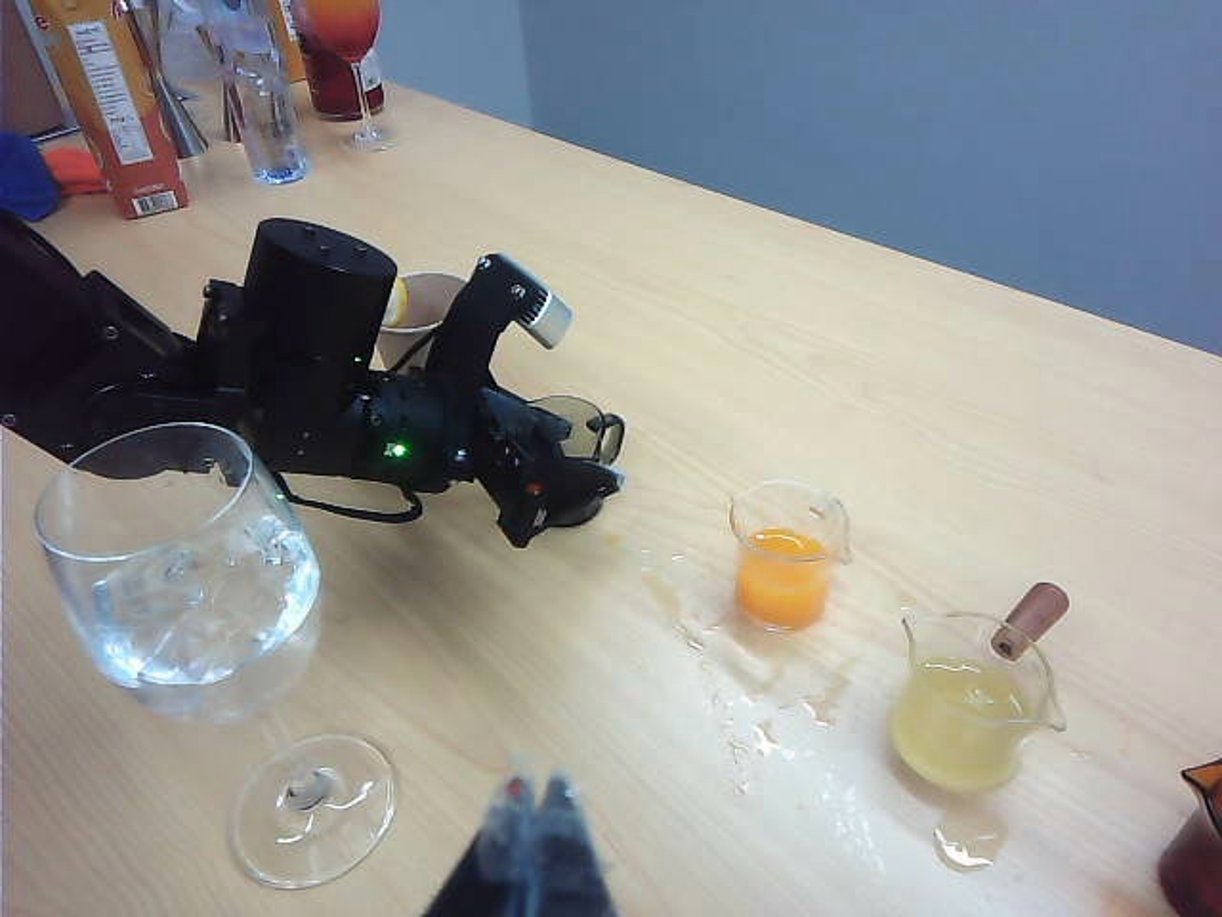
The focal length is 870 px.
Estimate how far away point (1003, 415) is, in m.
0.604
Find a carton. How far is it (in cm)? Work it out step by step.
Position in the image: (90, 46)
Opposite edges: (77, 116), (149, 87)
Span in the image = sqrt((149 - 77)^2 + (116 - 87)^2) = 78 px
Actual span: about 7.1 cm
Distance = focal length * actual span / span in the image = 870 * 7.1 / 78 = 79.2 cm
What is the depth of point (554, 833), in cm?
8.5
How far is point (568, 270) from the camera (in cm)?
78.4
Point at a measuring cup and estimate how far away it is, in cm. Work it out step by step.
Position in the image: (969, 705)
Opposite edges: (901, 694), (1062, 715)
Span in the image = sqrt((1062 - 901)^2 + (715 - 694)^2) = 162 px
Actual span: about 7.9 cm
Distance = focal length * actual span / span in the image = 870 * 7.9 / 162 = 42.4 cm
